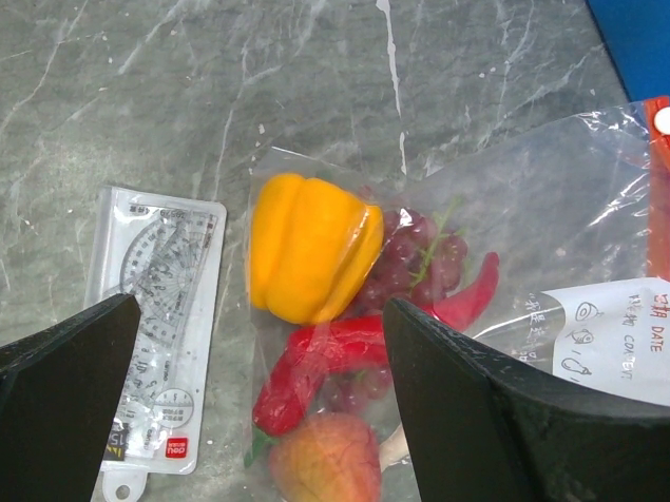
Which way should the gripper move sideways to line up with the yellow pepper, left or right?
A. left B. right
B
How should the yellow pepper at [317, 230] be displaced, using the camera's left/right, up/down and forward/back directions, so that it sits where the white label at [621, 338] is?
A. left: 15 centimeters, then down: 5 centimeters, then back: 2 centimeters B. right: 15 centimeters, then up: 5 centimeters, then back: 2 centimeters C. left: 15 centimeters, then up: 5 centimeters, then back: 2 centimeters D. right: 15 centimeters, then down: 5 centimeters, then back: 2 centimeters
D
